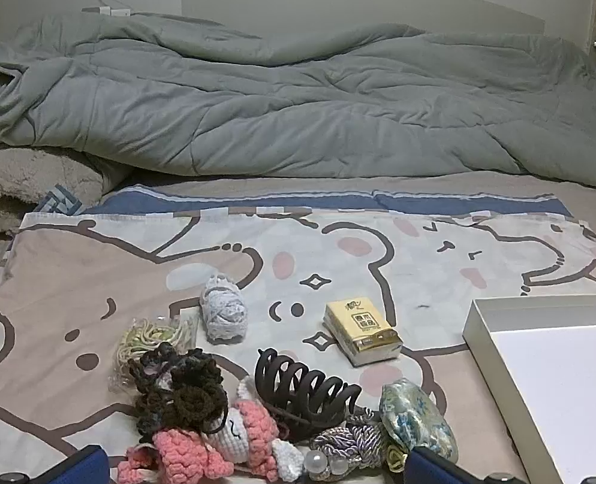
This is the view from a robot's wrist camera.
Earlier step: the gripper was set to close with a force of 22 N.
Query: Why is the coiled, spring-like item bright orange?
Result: The coiled item is actually dark, close to black or brown, not orange.
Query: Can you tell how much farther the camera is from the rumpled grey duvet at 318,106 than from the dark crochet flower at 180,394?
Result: about 56.2 cm
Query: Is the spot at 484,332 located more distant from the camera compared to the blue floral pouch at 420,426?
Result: yes
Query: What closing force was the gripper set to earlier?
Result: The gripper was set to close with a force of 22 N.
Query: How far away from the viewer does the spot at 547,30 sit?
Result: about 127.9 cm
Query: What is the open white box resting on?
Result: the cloth with cartoon animals
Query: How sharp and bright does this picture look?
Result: slightly soft and grainy, dim indoor light
